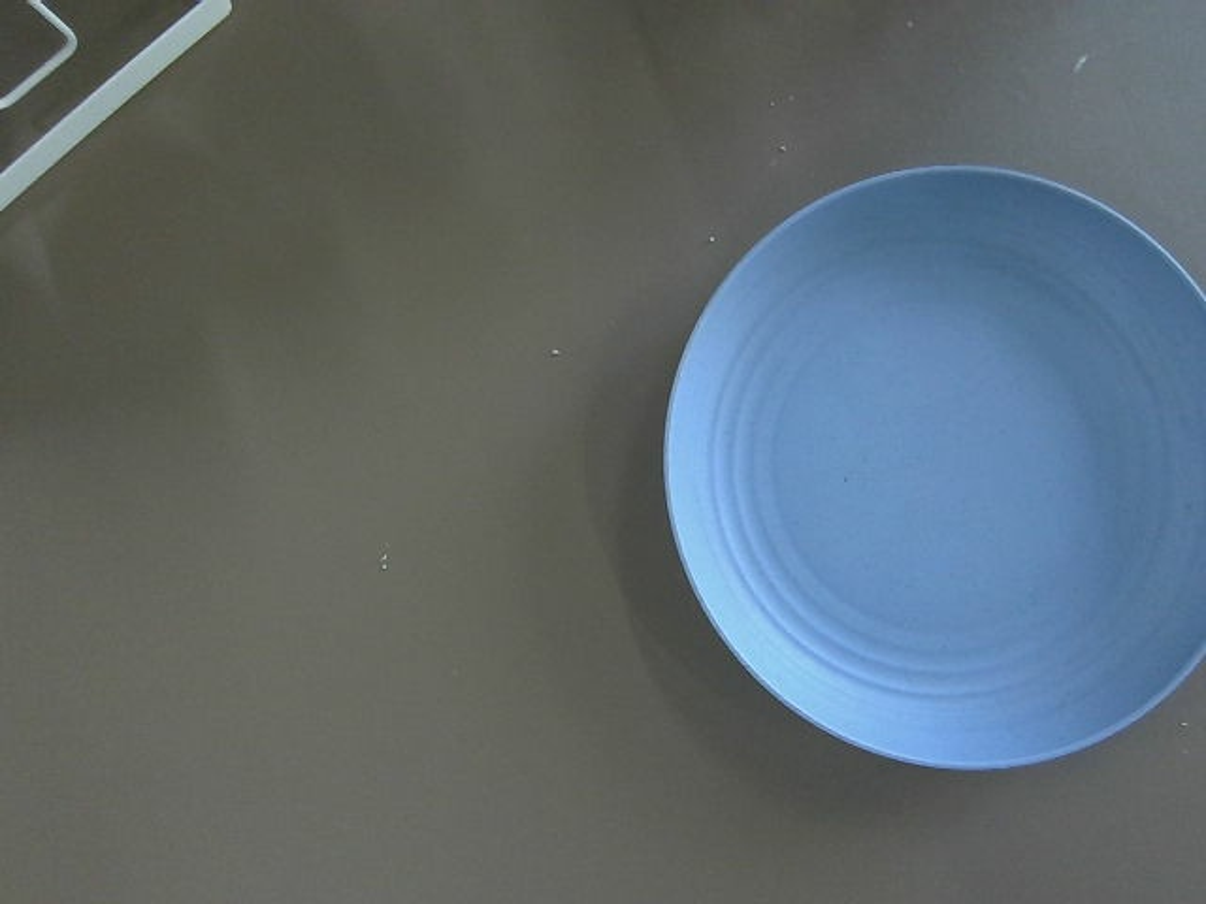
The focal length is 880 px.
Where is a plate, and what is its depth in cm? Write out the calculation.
Position in the image: (935, 424)
Edges: (935, 168), (935, 765)
Span in pixels = 765 - 168 = 597 px
Real span ≈ 22.4 cm
Distance from the camera = focal length × real span / span in pixels = 880 × 22.4 / 597 = 33.0 cm
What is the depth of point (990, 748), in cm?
32.3
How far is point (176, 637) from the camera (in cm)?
33.9
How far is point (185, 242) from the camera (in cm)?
35.2
